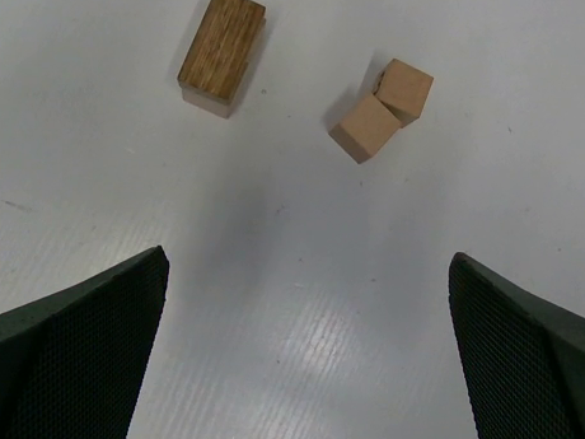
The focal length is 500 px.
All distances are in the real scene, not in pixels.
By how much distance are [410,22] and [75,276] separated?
10.79 inches

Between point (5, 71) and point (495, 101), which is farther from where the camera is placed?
point (495, 101)

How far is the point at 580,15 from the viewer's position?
36.3 centimetres

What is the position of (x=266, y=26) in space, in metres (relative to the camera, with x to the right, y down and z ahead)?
(-0.017, -0.128, 0.325)

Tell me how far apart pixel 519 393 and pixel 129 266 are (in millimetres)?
95

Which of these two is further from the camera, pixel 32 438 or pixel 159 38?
pixel 159 38

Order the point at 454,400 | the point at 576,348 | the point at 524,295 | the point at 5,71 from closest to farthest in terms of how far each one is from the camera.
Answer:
1. the point at 576,348
2. the point at 524,295
3. the point at 5,71
4. the point at 454,400

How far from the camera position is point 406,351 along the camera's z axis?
1.076ft

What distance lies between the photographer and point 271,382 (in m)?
0.313

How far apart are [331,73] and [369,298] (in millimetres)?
152

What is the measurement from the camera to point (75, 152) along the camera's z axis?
303 mm

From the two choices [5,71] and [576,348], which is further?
[5,71]

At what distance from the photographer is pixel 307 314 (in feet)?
1.047

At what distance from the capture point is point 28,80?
30.1 centimetres

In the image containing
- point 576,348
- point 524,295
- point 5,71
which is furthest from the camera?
point 5,71

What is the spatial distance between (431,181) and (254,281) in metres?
0.137

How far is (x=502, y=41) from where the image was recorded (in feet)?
1.154

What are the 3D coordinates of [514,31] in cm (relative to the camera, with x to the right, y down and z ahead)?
(16.5, -14.0, 35.4)

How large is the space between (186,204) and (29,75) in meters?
0.119

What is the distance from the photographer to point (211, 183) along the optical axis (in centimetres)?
31.4

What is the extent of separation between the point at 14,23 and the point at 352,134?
213 millimetres

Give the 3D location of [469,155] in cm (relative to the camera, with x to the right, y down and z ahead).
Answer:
(12.5, -4.5, 34.3)

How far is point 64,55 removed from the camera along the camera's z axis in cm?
30.5
